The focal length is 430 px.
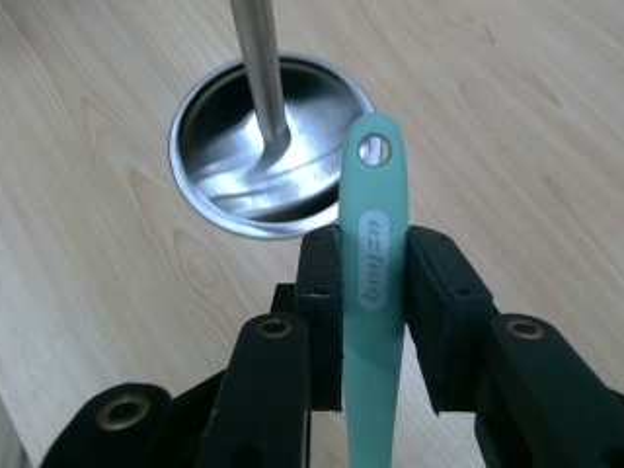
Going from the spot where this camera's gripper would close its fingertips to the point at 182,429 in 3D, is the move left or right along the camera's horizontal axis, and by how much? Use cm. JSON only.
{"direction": "left", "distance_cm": 3.4}

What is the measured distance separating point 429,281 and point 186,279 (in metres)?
0.216

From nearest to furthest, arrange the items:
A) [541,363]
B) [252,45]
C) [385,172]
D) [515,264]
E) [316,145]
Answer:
[541,363] < [385,172] < [252,45] < [515,264] < [316,145]

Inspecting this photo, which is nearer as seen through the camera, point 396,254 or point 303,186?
point 396,254

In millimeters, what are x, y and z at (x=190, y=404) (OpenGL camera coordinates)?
(-18, -26, -65)

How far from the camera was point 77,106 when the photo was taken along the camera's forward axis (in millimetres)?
315

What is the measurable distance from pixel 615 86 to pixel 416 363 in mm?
261

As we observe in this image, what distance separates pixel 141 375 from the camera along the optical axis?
0.834ft

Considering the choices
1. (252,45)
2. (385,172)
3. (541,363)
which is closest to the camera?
(541,363)

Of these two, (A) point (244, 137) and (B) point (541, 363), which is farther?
(A) point (244, 137)

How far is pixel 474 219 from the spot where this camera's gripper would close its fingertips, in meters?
0.192

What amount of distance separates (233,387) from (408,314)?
0.187ft

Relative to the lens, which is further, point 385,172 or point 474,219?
point 474,219

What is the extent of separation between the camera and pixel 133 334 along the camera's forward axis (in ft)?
0.859

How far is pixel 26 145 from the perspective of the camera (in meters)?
0.305

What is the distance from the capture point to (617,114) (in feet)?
0.988

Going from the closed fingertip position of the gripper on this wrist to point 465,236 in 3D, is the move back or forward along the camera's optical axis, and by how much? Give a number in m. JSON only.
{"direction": "forward", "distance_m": 0.163}

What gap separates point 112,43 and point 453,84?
26.3 cm

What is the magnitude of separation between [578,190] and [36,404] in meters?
0.367

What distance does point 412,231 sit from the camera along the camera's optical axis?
0.104 metres

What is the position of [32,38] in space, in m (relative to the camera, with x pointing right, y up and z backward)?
(-0.215, 0.151, -0.337)

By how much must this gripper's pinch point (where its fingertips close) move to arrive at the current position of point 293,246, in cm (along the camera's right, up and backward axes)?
(-2.7, -0.2, -16.5)

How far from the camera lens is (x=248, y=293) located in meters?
0.268

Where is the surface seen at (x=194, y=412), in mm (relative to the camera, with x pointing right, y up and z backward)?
(-18, -27, -65)

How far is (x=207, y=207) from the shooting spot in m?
0.284

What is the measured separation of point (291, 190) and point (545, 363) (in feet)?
0.771

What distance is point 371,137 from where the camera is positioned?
0.100 m
